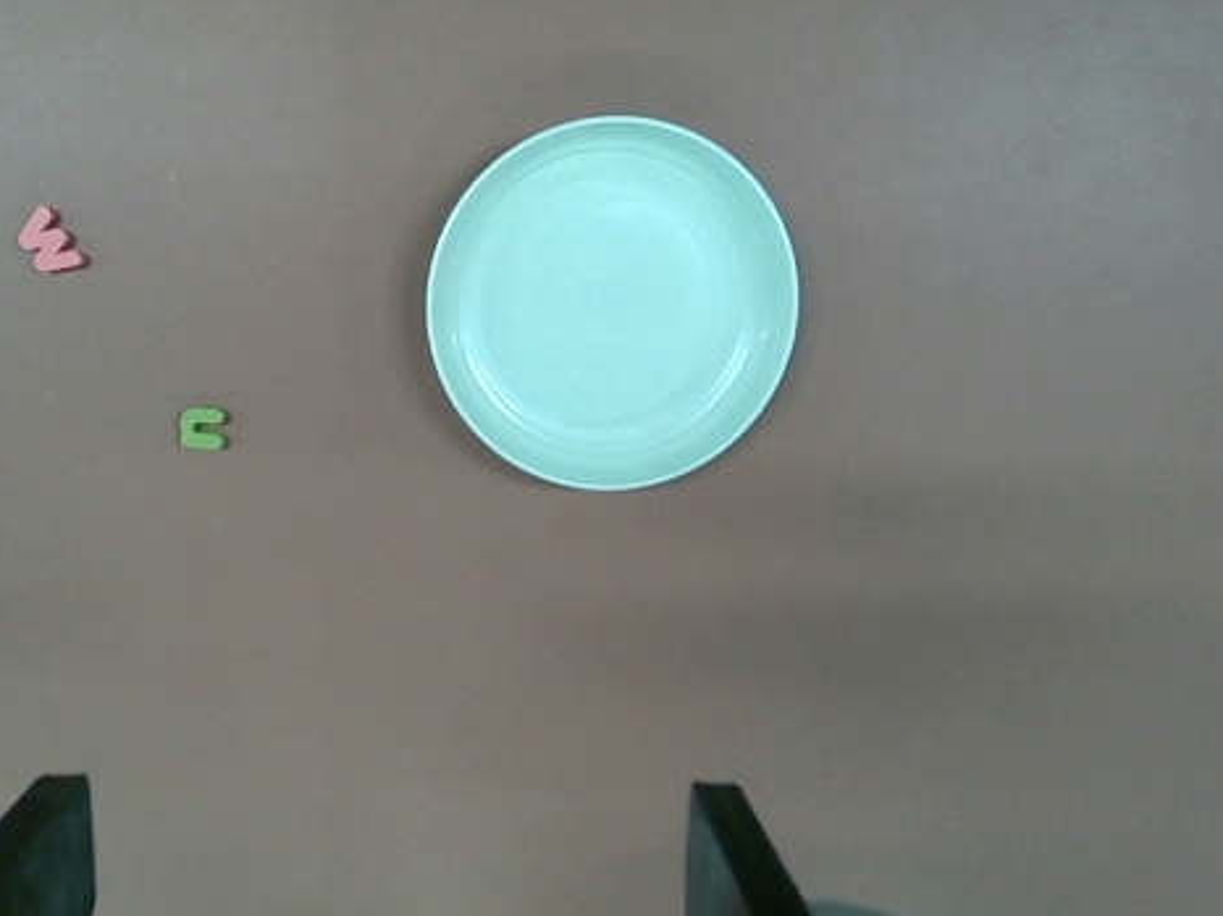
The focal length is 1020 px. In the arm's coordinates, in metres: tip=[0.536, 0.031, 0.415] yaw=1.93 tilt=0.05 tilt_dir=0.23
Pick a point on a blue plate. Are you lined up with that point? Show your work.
Blue plate: at (612, 274)
Where the gripper would land: (444, 420)
Offset right in the picture ≈ 0.093 m
Offset up in the picture ≈ 0.080 m
Picture right, in the arm's axes = (cos(yaw), sin(yaw)) = (cos(1.93), sin(1.93)) = (-0.352, 0.936)
Picture up, in the arm's axes = (-sin(yaw), cos(yaw)) = (-0.936, -0.352)
Move = offset right × picture right + offset up × picture up = 0.093 × (-0.352, 0.936) + 0.080 × (-0.936, -0.352) = (-0.108, 0.059) m
Target = tip + move = (0.536, 0.031) + (-0.108, 0.059) = (0.428, 0.090) m
Distance to move = √((-0.108)² + 0.059²) = 0.123 m
Lined up (within 0.02 m)? 0.123 ≥ 0.02, so no
